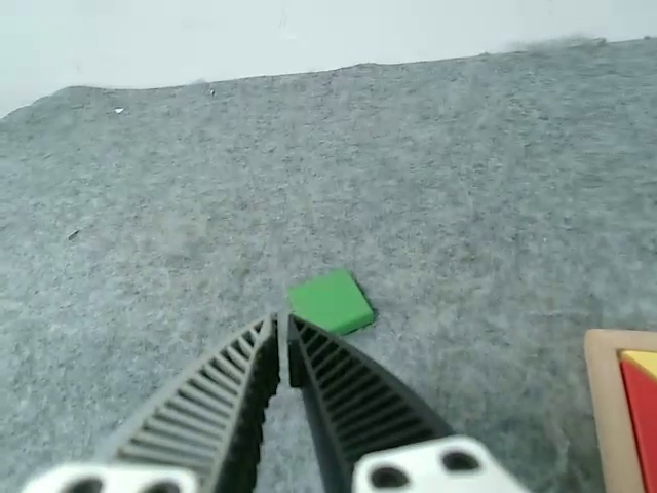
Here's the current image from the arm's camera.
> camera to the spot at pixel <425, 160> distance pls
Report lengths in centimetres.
31.1 cm.
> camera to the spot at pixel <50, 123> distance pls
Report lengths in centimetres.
45.8 cm.
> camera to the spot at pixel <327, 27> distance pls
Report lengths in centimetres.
42.4 cm.
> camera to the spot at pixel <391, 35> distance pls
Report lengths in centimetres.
41.5 cm.
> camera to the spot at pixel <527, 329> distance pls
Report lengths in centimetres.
21.9 cm.
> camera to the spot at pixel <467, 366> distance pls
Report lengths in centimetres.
21.3 cm.
